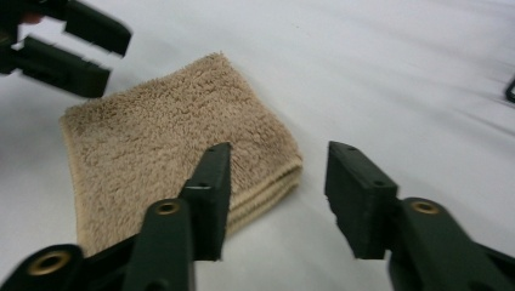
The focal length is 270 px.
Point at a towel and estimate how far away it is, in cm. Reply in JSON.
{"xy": [140, 132], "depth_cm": 17.4}
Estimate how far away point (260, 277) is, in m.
0.130
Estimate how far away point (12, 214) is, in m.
0.173
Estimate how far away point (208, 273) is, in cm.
13.4
